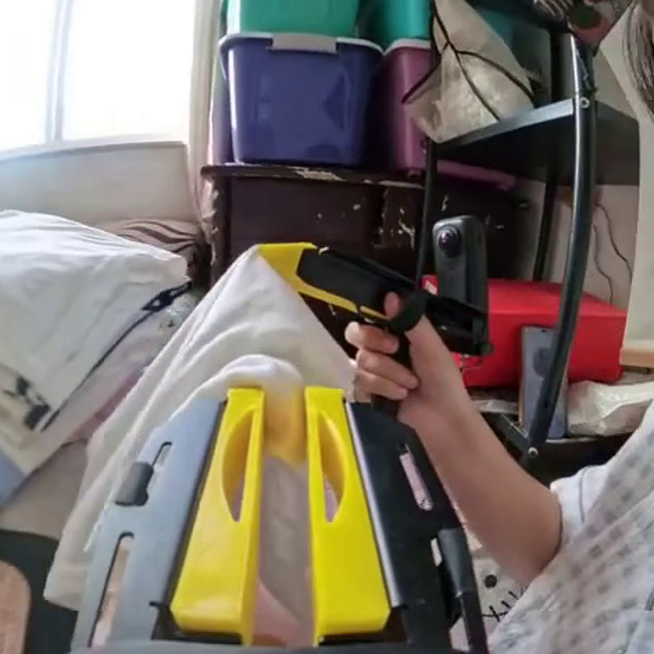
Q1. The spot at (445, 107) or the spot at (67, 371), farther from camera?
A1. the spot at (445, 107)

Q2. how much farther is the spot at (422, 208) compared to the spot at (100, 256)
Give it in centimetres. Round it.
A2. around 67 centimeters

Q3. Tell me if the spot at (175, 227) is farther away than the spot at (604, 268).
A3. yes

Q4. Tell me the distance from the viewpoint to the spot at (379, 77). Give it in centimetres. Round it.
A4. around 100 centimeters

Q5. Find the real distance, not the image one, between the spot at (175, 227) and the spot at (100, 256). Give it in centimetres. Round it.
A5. around 103 centimeters

